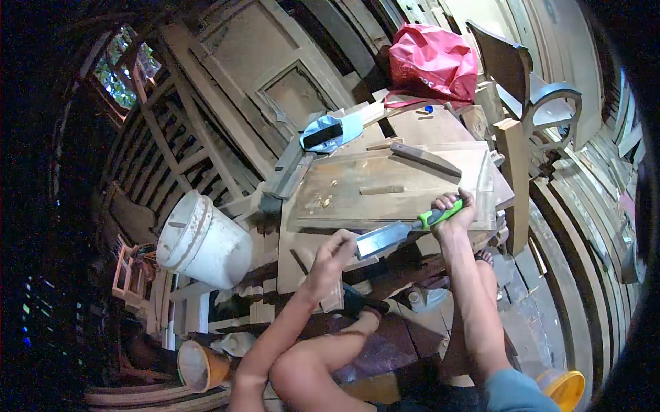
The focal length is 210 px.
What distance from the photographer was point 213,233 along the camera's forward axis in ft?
1.941

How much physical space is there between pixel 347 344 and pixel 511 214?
2.727 feet

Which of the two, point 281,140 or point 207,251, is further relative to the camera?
point 281,140

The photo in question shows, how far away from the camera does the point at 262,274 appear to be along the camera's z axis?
2.350 ft

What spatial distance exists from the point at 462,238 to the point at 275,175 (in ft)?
2.167

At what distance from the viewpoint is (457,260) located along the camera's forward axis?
0.303 meters

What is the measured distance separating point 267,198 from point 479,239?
2.488 ft

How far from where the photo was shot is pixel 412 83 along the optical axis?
2.153 ft

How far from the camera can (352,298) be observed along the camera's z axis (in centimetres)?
62.5

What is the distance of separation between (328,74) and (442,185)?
0.763 meters

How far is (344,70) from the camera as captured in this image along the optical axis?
3.337 ft

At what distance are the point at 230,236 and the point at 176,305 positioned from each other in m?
0.850

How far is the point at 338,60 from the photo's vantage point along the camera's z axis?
0.986m

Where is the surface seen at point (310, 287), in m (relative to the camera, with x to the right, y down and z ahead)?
(-0.027, 0.126, 0.328)

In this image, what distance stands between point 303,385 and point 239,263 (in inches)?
20.87

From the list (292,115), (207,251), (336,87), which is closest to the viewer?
(207,251)

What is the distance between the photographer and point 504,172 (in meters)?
0.606

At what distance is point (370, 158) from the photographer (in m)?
0.618

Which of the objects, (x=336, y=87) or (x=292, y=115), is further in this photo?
(x=292, y=115)

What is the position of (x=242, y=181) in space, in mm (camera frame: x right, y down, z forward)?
(-503, -176, 1183)

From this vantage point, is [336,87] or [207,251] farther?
[336,87]

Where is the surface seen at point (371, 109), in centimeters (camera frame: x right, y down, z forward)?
(17.8, -40.5, 76.5)

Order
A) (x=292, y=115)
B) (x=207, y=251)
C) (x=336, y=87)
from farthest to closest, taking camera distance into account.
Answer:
(x=292, y=115) > (x=336, y=87) > (x=207, y=251)
